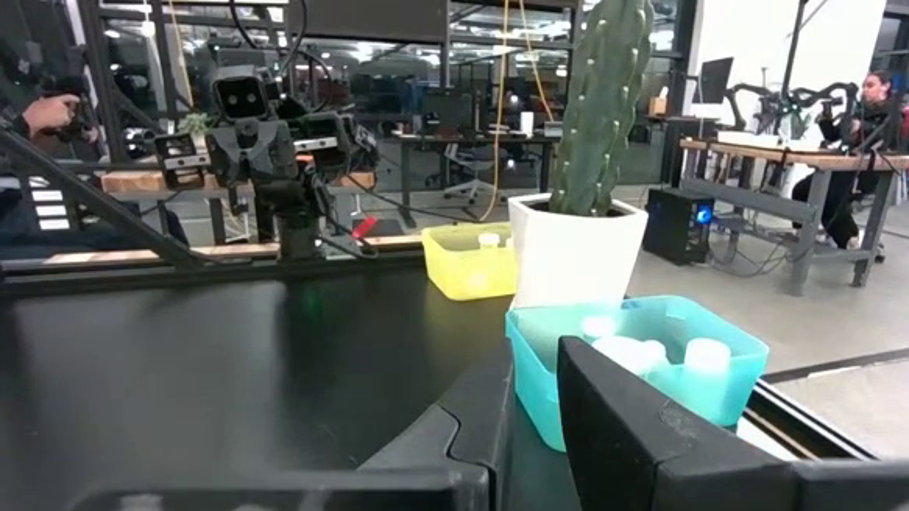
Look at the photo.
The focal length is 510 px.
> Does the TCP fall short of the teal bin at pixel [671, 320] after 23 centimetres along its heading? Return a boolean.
true
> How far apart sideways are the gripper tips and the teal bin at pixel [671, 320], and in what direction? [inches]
Should be 6.0 inches to the right.
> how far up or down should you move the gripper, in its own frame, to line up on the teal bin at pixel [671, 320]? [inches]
Go 5.8 inches down.
